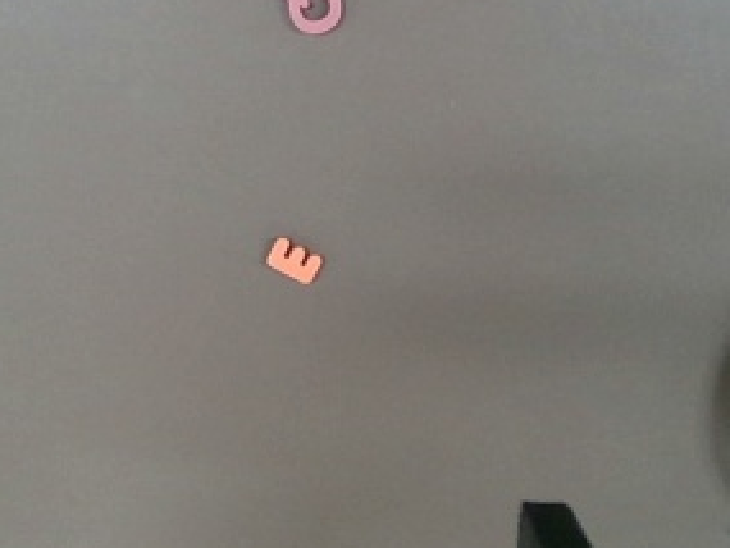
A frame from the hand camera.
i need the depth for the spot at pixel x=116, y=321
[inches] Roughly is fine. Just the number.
25
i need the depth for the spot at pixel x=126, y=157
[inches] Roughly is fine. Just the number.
24
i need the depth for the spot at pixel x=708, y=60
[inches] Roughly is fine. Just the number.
25
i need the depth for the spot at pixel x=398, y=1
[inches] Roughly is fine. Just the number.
24
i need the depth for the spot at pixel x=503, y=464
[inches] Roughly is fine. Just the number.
27
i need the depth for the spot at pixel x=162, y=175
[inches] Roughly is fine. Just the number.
24
